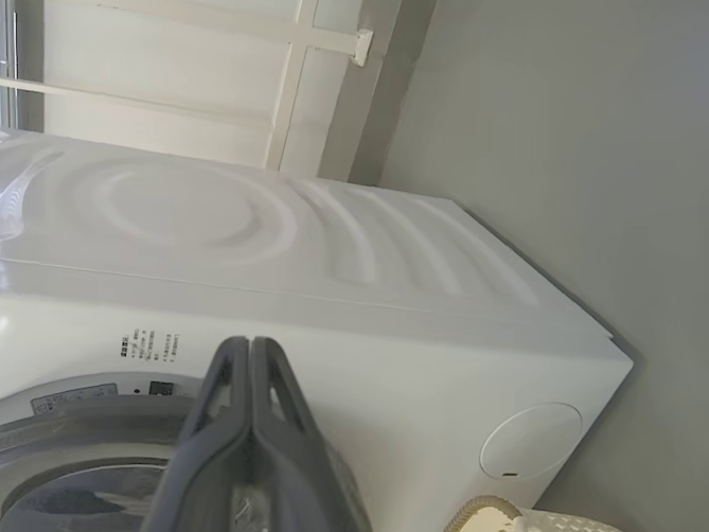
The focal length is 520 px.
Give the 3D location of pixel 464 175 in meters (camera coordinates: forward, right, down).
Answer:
(0.826, 0.160, -0.135)

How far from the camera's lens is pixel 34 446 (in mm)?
350

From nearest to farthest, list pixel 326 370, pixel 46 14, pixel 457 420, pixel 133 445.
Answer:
pixel 133 445, pixel 326 370, pixel 457 420, pixel 46 14

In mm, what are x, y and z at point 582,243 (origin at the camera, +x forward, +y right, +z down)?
(611, 236, -24)

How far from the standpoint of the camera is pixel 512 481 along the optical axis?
1.838 feet

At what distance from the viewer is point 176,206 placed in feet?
1.73

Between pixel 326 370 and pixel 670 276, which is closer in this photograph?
pixel 326 370

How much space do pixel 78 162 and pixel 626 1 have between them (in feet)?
2.01

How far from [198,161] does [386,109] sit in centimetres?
45.7

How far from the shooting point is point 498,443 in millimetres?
526

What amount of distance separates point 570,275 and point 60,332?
0.52m

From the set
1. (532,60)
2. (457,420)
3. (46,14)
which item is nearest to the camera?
(457,420)

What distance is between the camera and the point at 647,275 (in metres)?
0.54

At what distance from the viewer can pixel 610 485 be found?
54.2 centimetres

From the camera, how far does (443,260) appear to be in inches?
23.34

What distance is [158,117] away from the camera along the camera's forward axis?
3.398ft

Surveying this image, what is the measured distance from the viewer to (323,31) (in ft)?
3.33

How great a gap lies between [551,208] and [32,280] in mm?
564

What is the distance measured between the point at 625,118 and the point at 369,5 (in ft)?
2.15

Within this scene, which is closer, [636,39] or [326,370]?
[326,370]

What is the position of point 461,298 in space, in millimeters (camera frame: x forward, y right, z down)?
(522, 98, 31)

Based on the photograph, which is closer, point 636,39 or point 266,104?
point 636,39

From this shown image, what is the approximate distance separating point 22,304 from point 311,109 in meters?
0.88
